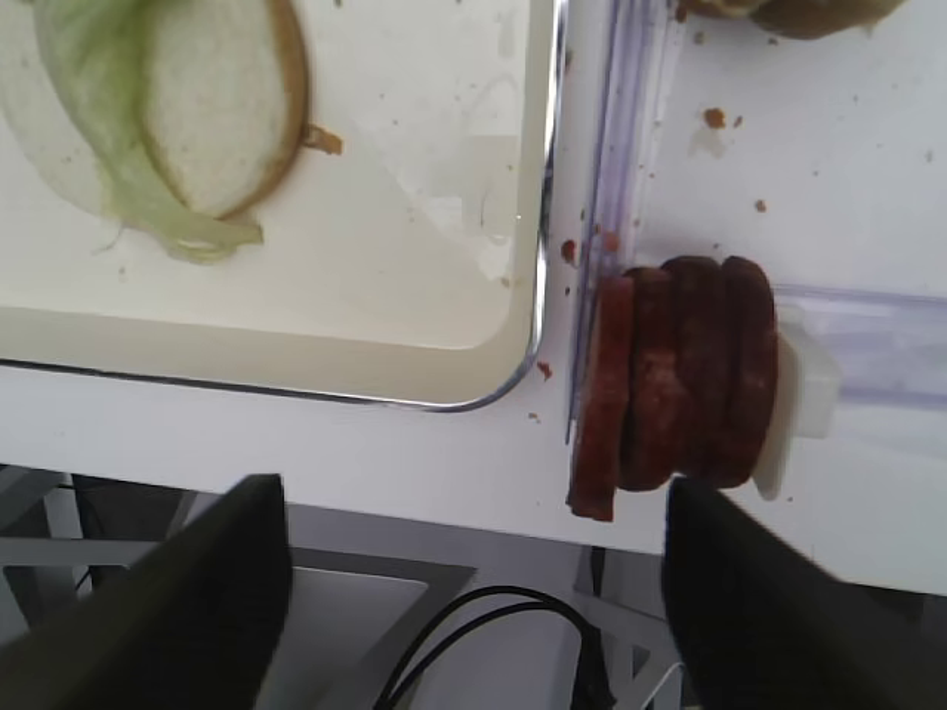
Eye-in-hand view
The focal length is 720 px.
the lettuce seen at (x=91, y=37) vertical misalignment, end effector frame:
3.0 in up
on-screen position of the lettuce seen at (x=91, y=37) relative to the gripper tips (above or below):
above
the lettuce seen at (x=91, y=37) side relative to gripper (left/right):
left
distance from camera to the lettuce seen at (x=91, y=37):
7.1 in
